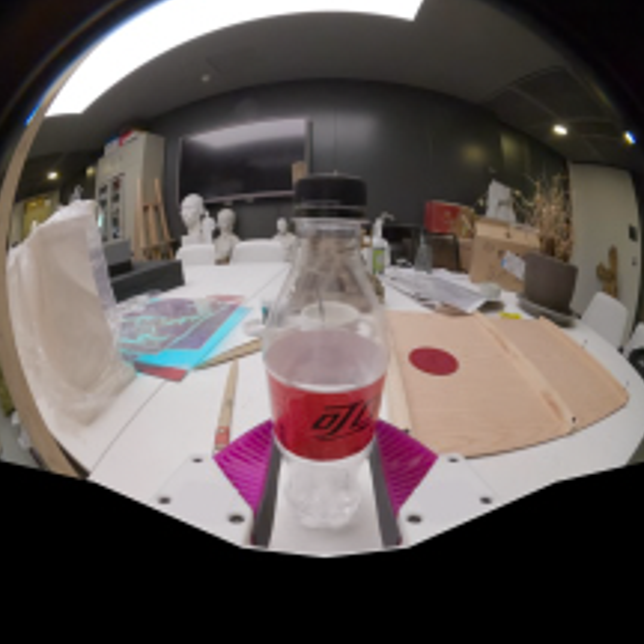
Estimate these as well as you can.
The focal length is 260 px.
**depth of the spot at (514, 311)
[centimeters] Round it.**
66 cm from the camera.

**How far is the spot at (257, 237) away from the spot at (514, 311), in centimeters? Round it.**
About 247 cm, straight-line.

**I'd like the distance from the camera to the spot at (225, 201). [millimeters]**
Maybe 2404 mm.

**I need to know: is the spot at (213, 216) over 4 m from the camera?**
nope

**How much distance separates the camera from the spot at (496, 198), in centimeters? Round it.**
Around 187 cm.

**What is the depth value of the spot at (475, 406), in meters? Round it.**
About 0.30 m from the camera.

